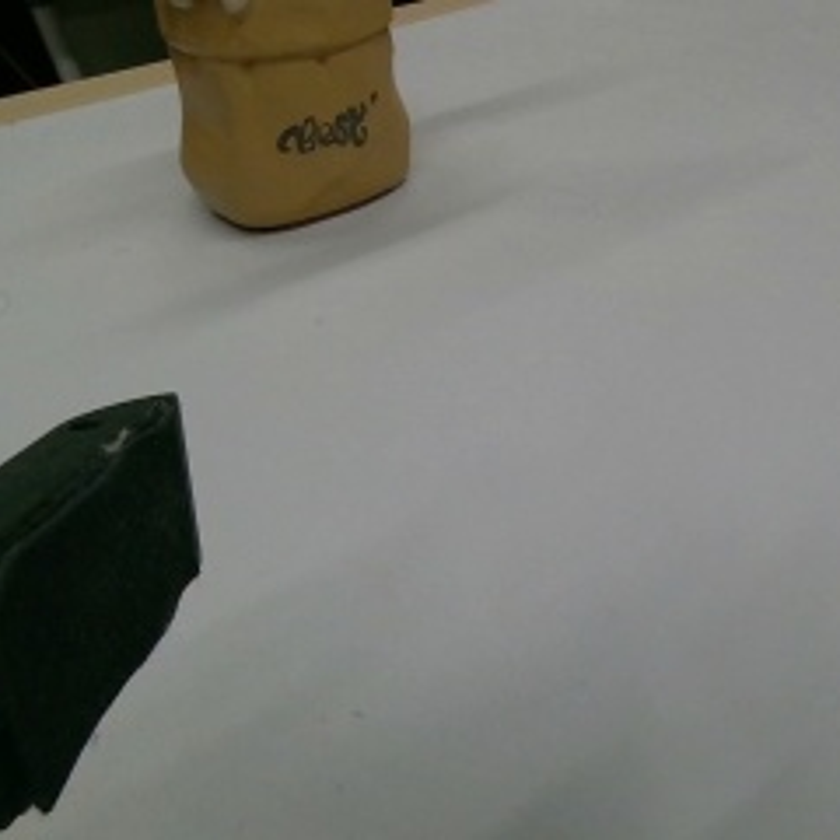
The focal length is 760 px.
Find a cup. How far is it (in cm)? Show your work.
Position in the image: (288, 120)
Endpoints: (182, 120), (393, 87)
Size in pixels = √((393 − 182)² + (120 − 87)²) = 214 px
Physical size ≈ 7.2 cm
Distance from the camera = focal length × physical size ÷ size in pixels = 760 × 7.2 ÷ 214 = 25.6 cm
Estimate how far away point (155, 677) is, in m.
0.15
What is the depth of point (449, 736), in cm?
14.2
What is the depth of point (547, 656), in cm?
15.3
